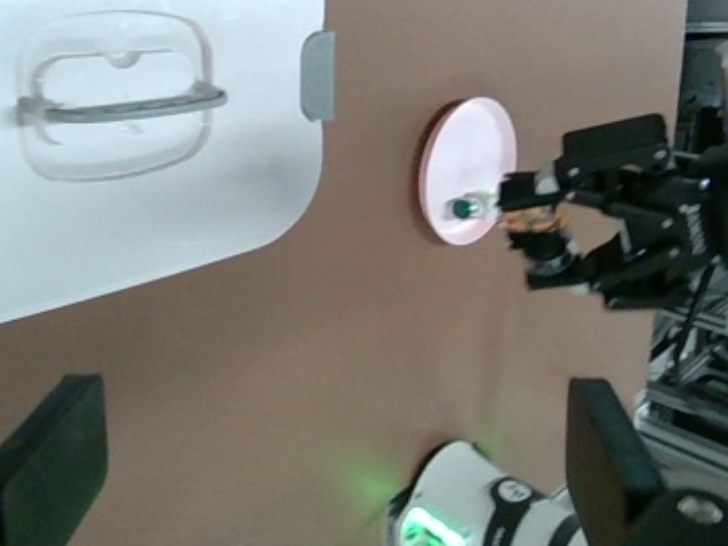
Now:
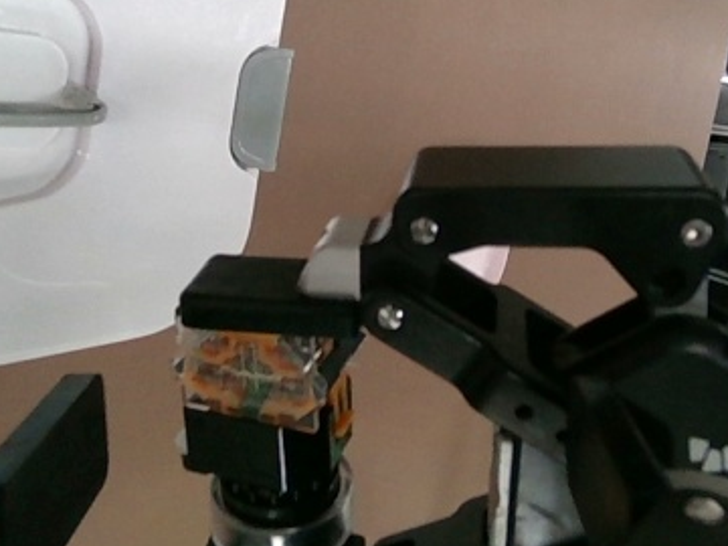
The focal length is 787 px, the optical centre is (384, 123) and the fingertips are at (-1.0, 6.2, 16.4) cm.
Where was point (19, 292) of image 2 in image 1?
[186, 221]
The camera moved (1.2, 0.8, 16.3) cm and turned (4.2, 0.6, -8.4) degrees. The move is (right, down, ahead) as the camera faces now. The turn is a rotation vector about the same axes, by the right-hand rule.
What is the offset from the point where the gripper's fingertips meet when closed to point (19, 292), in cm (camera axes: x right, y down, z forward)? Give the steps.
Match in image 1: (186, 221)
Lens distortion: small
Without the rotation = (186, 221) rotated by (-4.2, -0.6, 8.4) degrees = (158, 249)
Shift in x = 158 - 19 = 139 px
Pixels from centre = 158 - 384 = -226 px
Depth = (focal length * move right - pixels from centre * move ahead) / shift = (787 * 1.2 - (-226) * 16.3) / 139 = (944.4 - (-3683.8)) / 139 = 4628.2 / 139 = 33.3 cm
Right of the camera ≈ -15.6 cm
Down from the camera ≈ 7.2 cm
Offset = (right, down, depth) - fingertips = (-15.6, 7.2, 33.3) - (-1.0, 6.2, 16.4) = (-14.6, 1.0, 16.9) cm
Between the fingers? no
